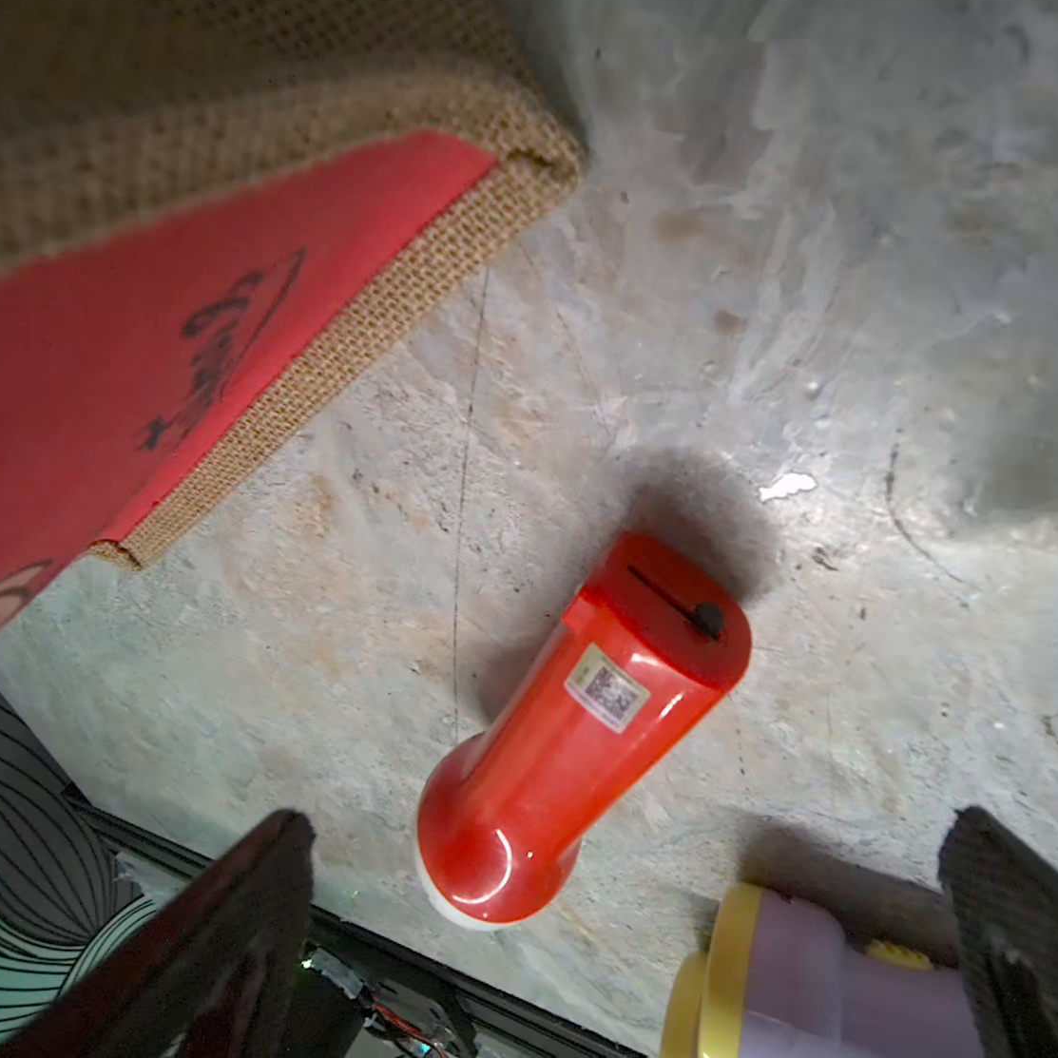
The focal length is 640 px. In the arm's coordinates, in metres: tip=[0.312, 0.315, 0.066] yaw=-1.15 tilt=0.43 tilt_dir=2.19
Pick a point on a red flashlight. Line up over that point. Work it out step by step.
Red flashlight: at (580, 725)
Spot straight below the gripper: (694, 670)
Offset right in the picture: about -0.022 m
Offset up in the picture: about -0.019 m
Picture right, in the arm's axes = (cos(yaw), sin(yaw)) = (cos(-1.15), sin(-1.15)) = (0.408, -0.913)
Picture up, in the arm's axes = (-sin(yaw), cos(yaw)) = (0.913, 0.408)
Move = offset right * picture right + offset up * picture up = -0.022 * (0.408, -0.913) + (-0.019) * (0.913, 0.408) = (-0.026, 0.012) m
Target = tip + move = (0.312, 0.315) + (-0.026, 0.012) = (0.286, 0.327) m
Distance to move = sqrt((-0.026)^2 + 0.012^2) = 0.029 m
Lined up to begin with (within 0.02 m)? 0.029 >= 0.02, so no
